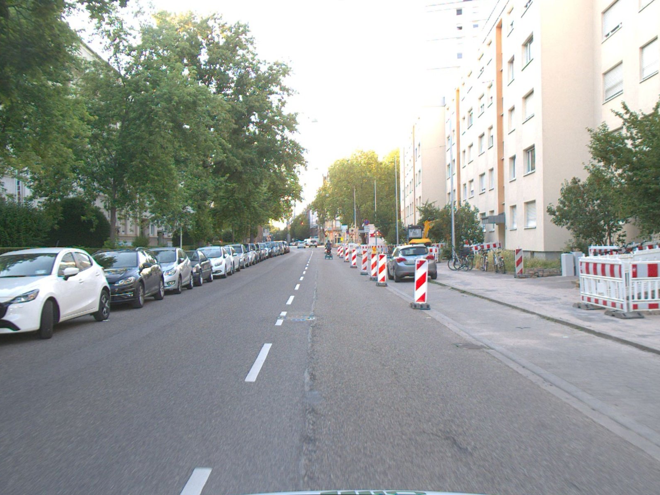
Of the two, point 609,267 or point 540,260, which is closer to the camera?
point 609,267

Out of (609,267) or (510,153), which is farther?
(510,153)

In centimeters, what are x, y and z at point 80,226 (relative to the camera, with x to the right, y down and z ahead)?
(-1312, -104, 3516)

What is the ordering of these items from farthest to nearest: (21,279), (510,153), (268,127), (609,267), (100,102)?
(268,127) → (510,153) → (100,102) → (609,267) → (21,279)

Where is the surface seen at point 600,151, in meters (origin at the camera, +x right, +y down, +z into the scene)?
(7.57, -2.57, 18.53)

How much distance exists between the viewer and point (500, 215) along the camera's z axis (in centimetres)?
4145

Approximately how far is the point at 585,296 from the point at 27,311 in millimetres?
11394

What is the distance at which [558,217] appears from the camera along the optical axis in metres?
28.7

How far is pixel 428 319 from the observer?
13782 millimetres

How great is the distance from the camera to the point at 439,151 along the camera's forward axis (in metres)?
70.1

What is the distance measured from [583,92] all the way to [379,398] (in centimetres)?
2985

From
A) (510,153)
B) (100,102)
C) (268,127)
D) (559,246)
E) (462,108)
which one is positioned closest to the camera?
(100,102)

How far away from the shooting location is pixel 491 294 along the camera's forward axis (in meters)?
18.9

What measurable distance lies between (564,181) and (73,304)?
26521 mm

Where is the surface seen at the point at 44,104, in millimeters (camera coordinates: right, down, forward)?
(-7980, -3826, 18715)

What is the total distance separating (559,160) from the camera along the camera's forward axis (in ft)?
107

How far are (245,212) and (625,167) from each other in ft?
189

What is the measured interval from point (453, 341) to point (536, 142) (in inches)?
1007

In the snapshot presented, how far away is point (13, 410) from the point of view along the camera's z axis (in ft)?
20.2

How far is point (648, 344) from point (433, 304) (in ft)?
26.2

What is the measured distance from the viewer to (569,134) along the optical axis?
3270 cm

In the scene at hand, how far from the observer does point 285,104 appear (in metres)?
55.0

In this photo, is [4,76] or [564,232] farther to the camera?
[564,232]
